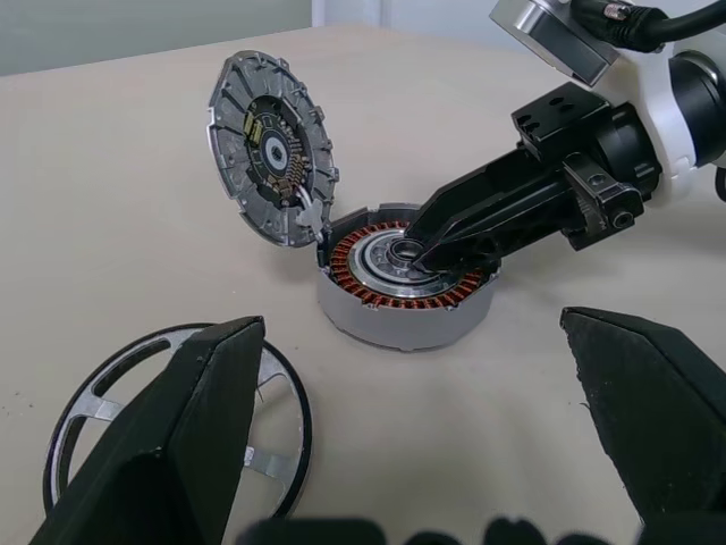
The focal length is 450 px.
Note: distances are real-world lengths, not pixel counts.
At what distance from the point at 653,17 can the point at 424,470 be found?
15.9 cm

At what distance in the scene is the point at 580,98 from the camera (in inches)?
6.91

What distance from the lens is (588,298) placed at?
23.9cm

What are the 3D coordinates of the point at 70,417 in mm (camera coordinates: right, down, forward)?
(-100, 48, 151)

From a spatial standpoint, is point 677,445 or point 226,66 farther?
point 226,66

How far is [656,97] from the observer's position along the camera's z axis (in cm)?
16.0

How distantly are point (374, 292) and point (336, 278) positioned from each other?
2.0 cm

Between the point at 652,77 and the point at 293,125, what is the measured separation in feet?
0.485

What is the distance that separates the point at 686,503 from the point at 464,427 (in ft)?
0.380

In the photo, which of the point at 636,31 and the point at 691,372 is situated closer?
the point at 691,372

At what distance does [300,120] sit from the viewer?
21.8 cm

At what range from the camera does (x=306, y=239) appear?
0.219 meters

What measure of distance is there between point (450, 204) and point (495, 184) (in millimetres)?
21

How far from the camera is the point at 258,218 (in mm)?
193

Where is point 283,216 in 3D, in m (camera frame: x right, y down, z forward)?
(-0.037, -0.027, 0.207)

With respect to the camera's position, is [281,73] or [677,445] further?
[281,73]

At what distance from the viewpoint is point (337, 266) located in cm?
21.5

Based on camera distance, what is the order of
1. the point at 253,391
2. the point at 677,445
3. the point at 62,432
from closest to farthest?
the point at 677,445 < the point at 253,391 < the point at 62,432

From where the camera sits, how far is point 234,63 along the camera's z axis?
174 millimetres

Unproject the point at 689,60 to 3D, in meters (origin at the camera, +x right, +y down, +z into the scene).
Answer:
(0.126, -0.083, 0.174)

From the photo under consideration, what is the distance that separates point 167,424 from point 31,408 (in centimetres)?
14.9

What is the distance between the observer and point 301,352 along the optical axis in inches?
8.09

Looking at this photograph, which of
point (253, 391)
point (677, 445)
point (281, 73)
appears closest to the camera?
point (677, 445)
